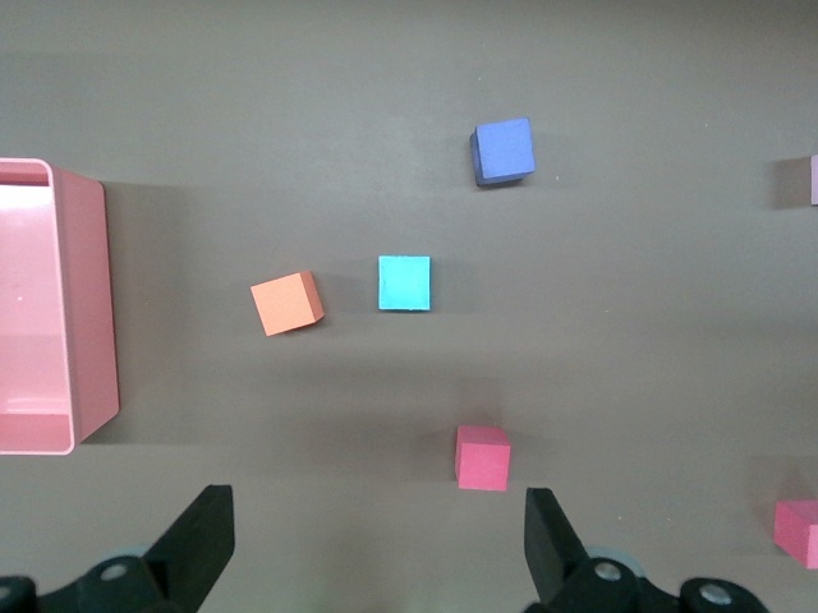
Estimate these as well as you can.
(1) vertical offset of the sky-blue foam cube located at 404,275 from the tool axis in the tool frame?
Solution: up: 2.7 inches
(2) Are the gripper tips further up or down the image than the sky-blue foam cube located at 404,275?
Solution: down
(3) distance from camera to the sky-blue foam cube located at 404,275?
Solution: 22.2 inches
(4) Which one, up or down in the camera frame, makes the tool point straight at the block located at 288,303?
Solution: up
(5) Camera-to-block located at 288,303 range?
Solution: 22.3 inches
